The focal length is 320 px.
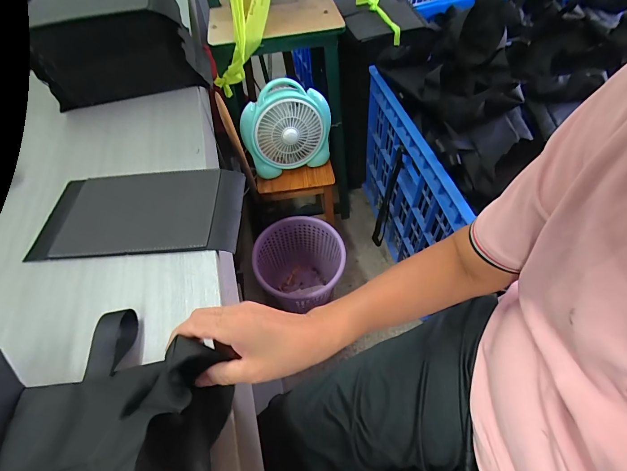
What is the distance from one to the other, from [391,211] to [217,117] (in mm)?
633

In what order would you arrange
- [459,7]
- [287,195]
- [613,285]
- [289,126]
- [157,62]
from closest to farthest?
[613,285], [157,62], [289,126], [287,195], [459,7]

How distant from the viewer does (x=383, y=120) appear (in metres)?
0.964

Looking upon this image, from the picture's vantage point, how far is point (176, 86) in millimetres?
644

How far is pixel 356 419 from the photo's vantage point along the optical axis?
1.333 feet

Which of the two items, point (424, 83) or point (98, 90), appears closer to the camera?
point (98, 90)

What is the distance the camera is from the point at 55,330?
386 millimetres

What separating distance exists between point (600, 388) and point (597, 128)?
0.180m

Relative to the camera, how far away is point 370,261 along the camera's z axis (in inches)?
51.50

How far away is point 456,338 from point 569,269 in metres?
0.197

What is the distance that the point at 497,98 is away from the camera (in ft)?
2.195

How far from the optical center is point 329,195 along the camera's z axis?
97.8cm

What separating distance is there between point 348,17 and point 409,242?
72.7 centimetres

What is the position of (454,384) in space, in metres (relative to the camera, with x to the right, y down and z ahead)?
(0.179, 0.189, 0.409)

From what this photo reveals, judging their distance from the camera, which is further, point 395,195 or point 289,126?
point 395,195

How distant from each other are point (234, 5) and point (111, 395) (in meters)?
0.806

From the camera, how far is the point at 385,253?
128.4cm

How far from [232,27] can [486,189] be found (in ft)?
2.298

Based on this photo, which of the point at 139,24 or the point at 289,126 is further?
the point at 289,126

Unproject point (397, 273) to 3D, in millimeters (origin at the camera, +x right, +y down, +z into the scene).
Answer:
(96, 43, 369)

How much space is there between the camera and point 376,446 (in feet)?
1.318

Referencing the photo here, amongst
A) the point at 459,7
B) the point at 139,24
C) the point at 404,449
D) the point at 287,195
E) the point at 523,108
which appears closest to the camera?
the point at 404,449

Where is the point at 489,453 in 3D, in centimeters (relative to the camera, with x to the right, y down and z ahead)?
(18.5, 22.9, 34.1)
